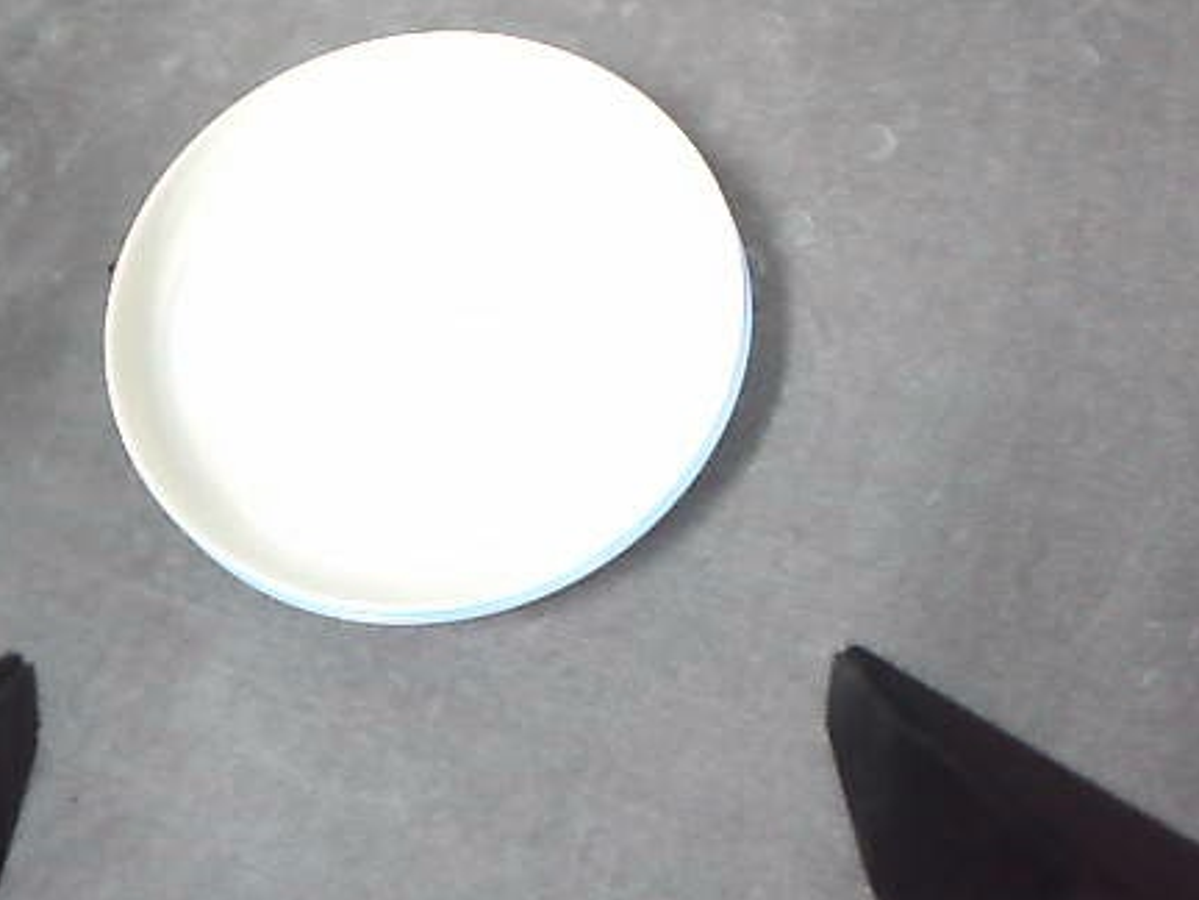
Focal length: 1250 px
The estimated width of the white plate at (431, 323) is 0.20 m.
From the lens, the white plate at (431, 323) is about 0.42 m away.
